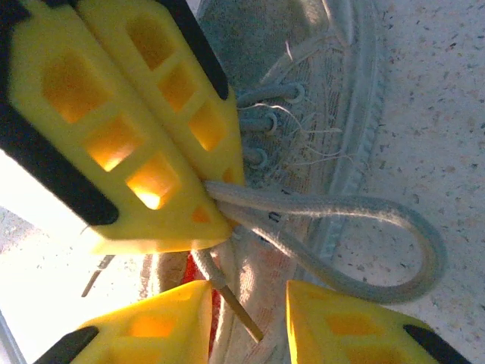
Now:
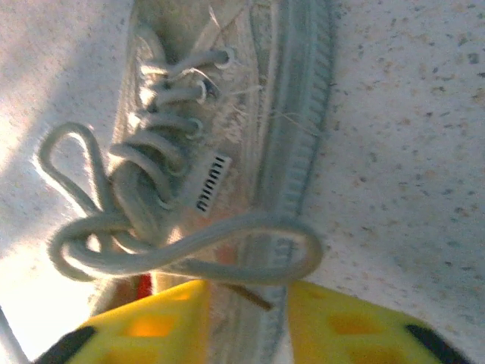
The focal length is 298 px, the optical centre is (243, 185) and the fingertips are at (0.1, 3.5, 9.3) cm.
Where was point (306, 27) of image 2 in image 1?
[371, 73]
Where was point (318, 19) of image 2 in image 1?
[380, 65]
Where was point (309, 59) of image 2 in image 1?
[369, 102]
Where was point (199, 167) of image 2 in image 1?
[264, 198]
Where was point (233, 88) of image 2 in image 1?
[302, 124]
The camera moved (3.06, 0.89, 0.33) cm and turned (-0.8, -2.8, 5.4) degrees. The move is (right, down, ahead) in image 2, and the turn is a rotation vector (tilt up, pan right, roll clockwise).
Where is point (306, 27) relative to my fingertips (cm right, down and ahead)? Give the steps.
Same point in image 1: (371, 73)
Lens distortion: small
Corrected for the turn = (371, 73) rotated by (0.8, 2.8, -5.4) degrees = (378, 53)
Parallax in x = 378 - 306 = 72 px
Pixels from centre = 378 - 243 = 135 px
Depth = (focal length * move right - pixels from centre * move ahead) / parallax = (298 * 3.06 - 135 * 0.33) / 72 = (911.88 - 44.55) / 72 = 867.33 / 72 = 12.0 cm
Right of the camera = (x - centre x) * depth / focal length = (306 - 243) * 12.0 / 298 = 2.5 cm
Down from the camera = (y - centre y) * depth / focal length = (27 - 185) * 12.0 / 298 = -6.4 cm
From the fingertips = (right, down, depth) - fingertips = (2.5, -6.4, 12.0) - (0.1, 3.5, 9.3) = (2.4, -9.9, 2.7) cm
Between the fingers? no
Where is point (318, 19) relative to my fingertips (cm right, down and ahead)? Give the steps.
Same point in image 1: (380, 65)
Lens distortion: small
Corrected for the turn = (380, 65) rotated by (0.8, 2.8, -5.4) degrees = (386, 44)
Parallax in x = 386 - 318 = 68 px
Pixels from centre = 386 - 243 = 143 px
Depth = (focal length * move right - pixels from centre * move ahead) / parallax = (298 * 3.06 - 143 * 0.33) / 68 = (911.88 - 47.19) / 68 = 864.69 / 68 = 12.7 cm
Right of the camera = (x - centre x) * depth / focal length = (318 - 243) * 12.7 / 298 = 3.2 cm
Down from the camera = (y - centre y) * depth / focal length = (19 - 185) * 12.7 / 298 = -7.1 cm
From the fingertips = (right, down, depth) - fingertips = (3.2, -7.1, 12.7) - (0.1, 3.5, 9.3) = (3.1, -10.6, 3.4) cm
Between the fingers? no
